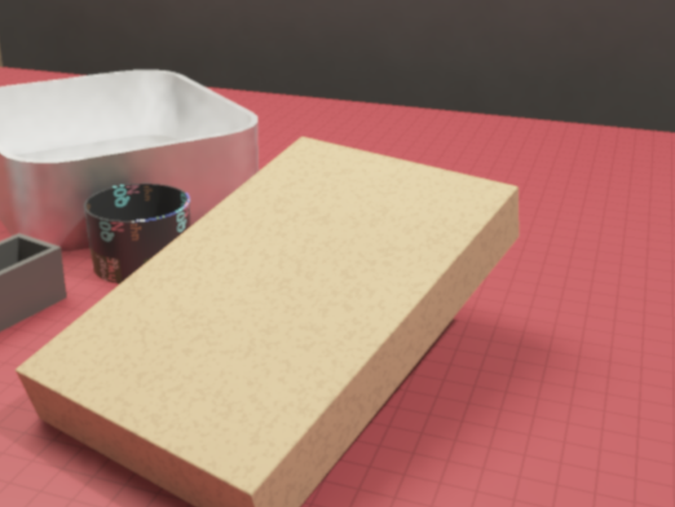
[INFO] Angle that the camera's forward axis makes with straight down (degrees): 65°
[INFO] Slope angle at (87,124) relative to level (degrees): 90°
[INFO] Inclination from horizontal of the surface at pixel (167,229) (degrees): 89°
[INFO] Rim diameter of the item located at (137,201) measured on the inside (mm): 70 mm
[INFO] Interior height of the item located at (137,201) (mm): 44 mm
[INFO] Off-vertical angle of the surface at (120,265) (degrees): 1°
